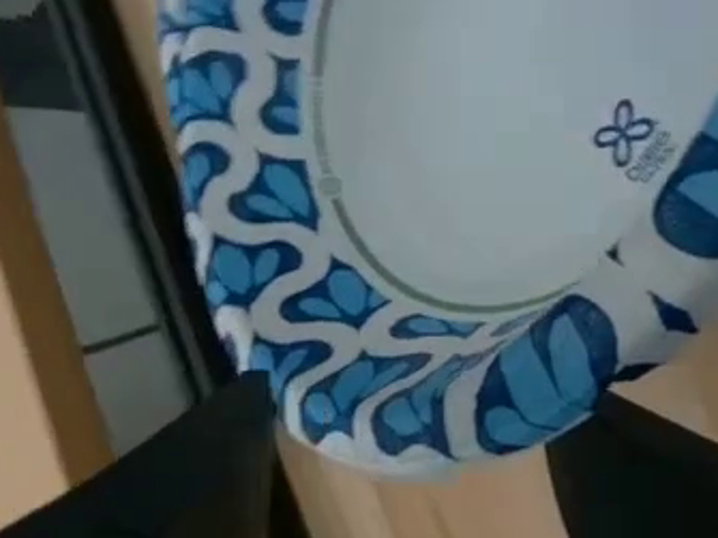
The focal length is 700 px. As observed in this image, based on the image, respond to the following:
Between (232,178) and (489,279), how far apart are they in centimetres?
6.5

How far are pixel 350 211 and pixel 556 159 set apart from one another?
0.05 m

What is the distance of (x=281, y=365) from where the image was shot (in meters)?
0.14

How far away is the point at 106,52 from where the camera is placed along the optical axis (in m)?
0.28

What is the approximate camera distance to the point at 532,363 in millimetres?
89

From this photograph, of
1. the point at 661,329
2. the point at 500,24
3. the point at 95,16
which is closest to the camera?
the point at 661,329

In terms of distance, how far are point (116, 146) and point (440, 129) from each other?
167mm

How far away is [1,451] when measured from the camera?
0.33 m

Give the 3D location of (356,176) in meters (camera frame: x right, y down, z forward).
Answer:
(0.000, -0.022, 0.170)

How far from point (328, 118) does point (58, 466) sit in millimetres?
213

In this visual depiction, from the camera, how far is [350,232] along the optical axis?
164 millimetres

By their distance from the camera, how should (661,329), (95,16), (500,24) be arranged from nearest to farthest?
(661,329) → (500,24) → (95,16)

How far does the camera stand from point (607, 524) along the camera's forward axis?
8.5 cm

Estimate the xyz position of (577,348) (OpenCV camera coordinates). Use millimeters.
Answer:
(27, 10, 85)

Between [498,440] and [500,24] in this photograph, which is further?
[500,24]

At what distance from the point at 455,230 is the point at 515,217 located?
14mm

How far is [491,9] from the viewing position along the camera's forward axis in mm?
161

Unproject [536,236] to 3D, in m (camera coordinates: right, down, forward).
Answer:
(0.038, -0.007, 0.147)

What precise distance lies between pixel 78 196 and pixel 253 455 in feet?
0.81

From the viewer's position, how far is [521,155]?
153 mm

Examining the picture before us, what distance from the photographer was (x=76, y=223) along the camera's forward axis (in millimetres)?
306

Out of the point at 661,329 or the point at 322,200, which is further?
the point at 322,200

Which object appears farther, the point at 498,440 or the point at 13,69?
the point at 13,69
